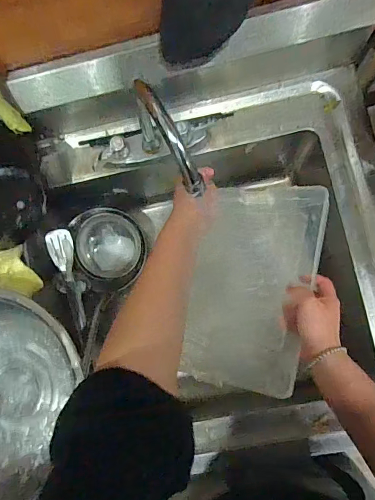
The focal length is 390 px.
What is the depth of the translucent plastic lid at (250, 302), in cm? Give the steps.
Edge pixels: (273, 185), (232, 389)
True size ≈ 30.1 cm
Size in the image = √((273 - 232)² + (389 - 185)²) = 208 px
Distance = focal length × true size / size in the image = 390 × 30.1 / 208 = 56.4 cm
